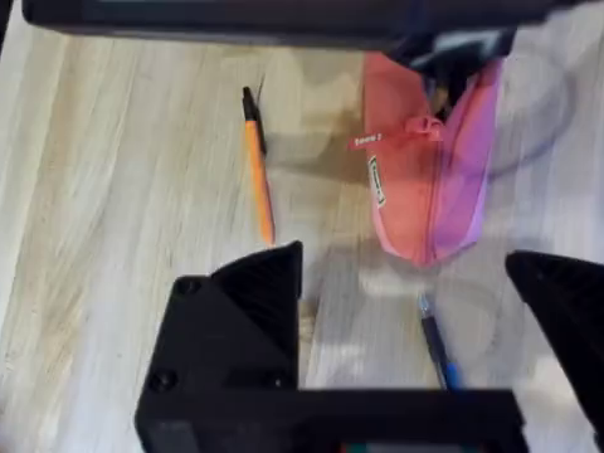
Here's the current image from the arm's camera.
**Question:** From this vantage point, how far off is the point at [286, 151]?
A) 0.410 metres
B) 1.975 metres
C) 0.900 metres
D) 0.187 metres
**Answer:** A)

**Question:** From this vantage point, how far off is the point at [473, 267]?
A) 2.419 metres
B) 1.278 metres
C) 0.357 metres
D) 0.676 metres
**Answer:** C)

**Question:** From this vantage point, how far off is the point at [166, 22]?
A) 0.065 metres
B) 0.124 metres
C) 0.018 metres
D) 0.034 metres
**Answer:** B)

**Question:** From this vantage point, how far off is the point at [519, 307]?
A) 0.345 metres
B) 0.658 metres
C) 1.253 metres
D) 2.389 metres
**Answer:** A)

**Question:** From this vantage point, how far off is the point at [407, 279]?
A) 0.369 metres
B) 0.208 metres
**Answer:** A)

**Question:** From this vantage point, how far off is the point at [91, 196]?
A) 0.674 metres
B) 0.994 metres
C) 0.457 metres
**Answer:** C)

